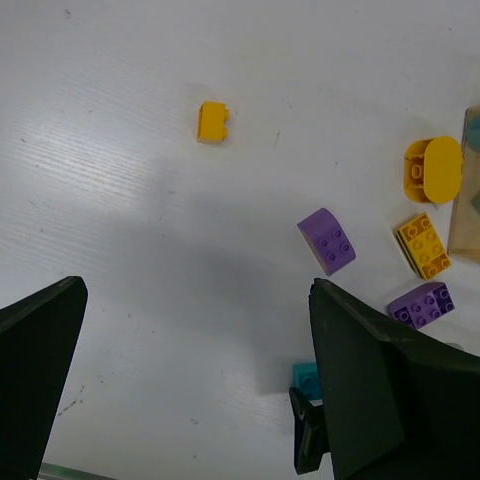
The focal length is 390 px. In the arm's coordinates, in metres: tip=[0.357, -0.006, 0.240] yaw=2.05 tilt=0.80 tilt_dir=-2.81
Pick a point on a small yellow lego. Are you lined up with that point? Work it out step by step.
Small yellow lego: pixel (212, 121)
Spot straight below the gripper: (165, 238)
Offset right in the picture ≈ 0.040 m
Offset up in the picture ≈ 0.102 m
Picture right, in the arm's axes = (cos(yaw), sin(yaw)) = (cos(2.05), sin(2.05)) = (-0.461, 0.887)
Picture up, in the arm's axes = (-sin(yaw), cos(yaw)) = (-0.887, -0.461)
Move = offset right × picture right + offset up × picture up = 0.040 × (-0.461, 0.887) + 0.102 × (-0.887, -0.461) = (-0.109, -0.012) m
New position = tip + move = (0.357, -0.006) + (-0.109, -0.012) = (0.248, -0.018) m
Length of the move = √((-0.109)² + (-0.012)²) = 0.110 m
Lined up (within 0.02 m)? 0.110 ≥ 0.02, so no
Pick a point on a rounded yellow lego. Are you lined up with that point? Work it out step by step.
Rounded yellow lego: pixel (433, 168)
Spot straight below the gripper: (165, 238)
Offset right in the picture ≈ 0.249 m
Offset up in the picture ≈ 0.068 m
Picture right, in the arm's axes = (cos(yaw), sin(yaw)) = (cos(2.05), sin(2.05)) = (-0.461, 0.887)
Picture up, in the arm's axes = (-sin(yaw), cos(yaw)) = (-0.887, -0.461)
Move = offset right × picture right + offset up × picture up = 0.249 × (-0.461, 0.887) + 0.068 × (-0.887, -0.461) = (-0.175, 0.190) m
New position = tip + move = (0.357, -0.006) + (-0.175, 0.190) = (0.182, 0.184) m
Length of the move = √((-0.175)² + 0.190²) = 0.258 m
Lined up (within 0.02 m)? 0.258 ≥ 0.02, so no
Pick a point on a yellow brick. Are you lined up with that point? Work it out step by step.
Yellow brick: pixel (423, 245)
Spot straight below the gripper: (165, 238)
Offset right in the picture ≈ 0.253 m
Offset up in the picture ≈ -0.007 m
Picture right, in the arm's axes = (cos(yaw), sin(yaw)) = (cos(2.05), sin(2.05)) = (-0.461, 0.887)
Picture up, in the arm's axes = (-sin(yaw), cos(yaw)) = (-0.887, -0.461)
Move = offset right × picture right + offset up × picture up = 0.253 × (-0.461, 0.887) + (-0.007) × (-0.887, -0.461) = (-0.110, 0.228) m
New position = tip + move = (0.357, -0.006) + (-0.110, 0.228) = (0.247, 0.222) m
Length of the move = √((-0.110)² + 0.228²) = 0.253 m
Lined up (within 0.02 m)? 0.253 ≥ 0.02, so no
